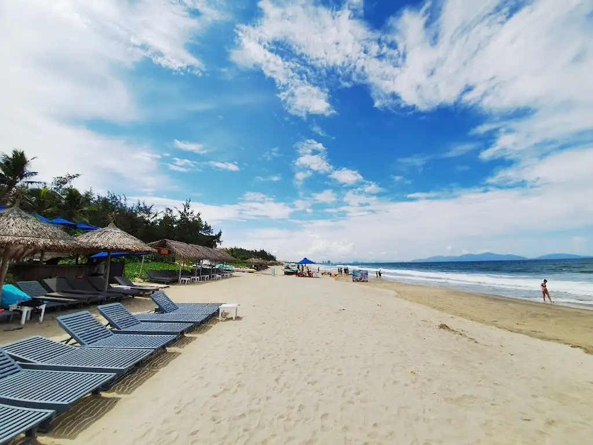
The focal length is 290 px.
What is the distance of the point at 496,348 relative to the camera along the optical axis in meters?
6.52

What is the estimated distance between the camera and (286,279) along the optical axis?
25.8m

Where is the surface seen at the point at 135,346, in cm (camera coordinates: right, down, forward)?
(-274, 211, 493)

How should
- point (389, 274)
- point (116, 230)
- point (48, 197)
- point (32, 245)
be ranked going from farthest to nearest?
point (389, 274)
point (48, 197)
point (116, 230)
point (32, 245)

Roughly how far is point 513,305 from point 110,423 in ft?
58.5

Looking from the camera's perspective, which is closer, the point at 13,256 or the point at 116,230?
the point at 13,256

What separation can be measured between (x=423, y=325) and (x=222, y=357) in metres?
5.87

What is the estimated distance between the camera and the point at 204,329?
716 cm

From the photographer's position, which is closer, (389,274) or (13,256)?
(13,256)

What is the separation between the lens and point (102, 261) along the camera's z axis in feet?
52.1

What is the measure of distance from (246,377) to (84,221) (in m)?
27.0

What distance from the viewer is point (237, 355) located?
5.33 m

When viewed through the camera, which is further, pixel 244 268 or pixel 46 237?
pixel 244 268

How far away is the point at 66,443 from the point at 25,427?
455 millimetres

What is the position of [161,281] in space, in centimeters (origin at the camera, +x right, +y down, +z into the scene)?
(-821, 357, 1762)

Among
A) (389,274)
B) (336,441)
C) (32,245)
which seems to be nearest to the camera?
(336,441)

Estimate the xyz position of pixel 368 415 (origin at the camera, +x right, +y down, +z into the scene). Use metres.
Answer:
(0.85, 2.30, 3.46)

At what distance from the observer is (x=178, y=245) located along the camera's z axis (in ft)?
60.6

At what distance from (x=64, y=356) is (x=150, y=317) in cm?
295

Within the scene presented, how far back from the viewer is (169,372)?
451 cm

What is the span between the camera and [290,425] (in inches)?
127

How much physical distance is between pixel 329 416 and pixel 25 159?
2808 centimetres

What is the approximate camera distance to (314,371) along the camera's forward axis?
185 inches
